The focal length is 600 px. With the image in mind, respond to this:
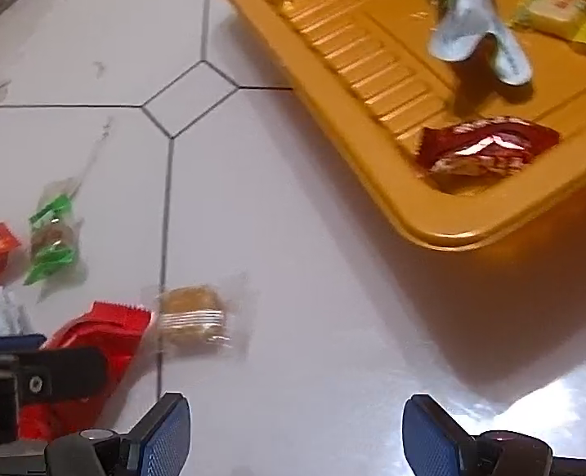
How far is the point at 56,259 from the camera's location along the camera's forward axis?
0.900 feet

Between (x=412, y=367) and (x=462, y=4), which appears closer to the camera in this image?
(x=412, y=367)

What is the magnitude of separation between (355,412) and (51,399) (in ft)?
0.327

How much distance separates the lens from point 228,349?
0.747 ft

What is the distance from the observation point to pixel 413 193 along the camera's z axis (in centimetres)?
15.1

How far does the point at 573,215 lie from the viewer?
7.97 inches

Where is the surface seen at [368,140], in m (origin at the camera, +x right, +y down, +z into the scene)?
(0.021, -0.027, 0.168)

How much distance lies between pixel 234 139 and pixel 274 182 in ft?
0.134

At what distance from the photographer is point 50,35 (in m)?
0.461

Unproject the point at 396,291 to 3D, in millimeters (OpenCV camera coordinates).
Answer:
(37, 19, 216)

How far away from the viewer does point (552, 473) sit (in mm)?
81

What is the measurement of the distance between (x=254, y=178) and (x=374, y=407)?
4.82 inches

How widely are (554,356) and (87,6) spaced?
0.447m

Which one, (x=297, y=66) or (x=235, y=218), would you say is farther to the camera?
(x=235, y=218)

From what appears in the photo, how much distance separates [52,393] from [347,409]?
0.098 metres

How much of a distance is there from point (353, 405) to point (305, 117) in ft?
0.472

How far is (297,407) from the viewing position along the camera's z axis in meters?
0.204

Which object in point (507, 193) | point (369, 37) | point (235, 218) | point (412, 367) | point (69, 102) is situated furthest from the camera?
point (69, 102)

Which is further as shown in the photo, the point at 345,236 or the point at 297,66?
the point at 345,236

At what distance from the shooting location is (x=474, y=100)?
0.250 meters

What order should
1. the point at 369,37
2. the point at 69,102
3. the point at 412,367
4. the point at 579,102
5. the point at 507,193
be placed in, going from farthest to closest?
the point at 69,102 → the point at 369,37 → the point at 579,102 → the point at 412,367 → the point at 507,193

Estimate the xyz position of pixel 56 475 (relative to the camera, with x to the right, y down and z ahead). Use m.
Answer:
(-0.034, 0.034, 0.079)

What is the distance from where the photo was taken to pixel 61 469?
80 mm
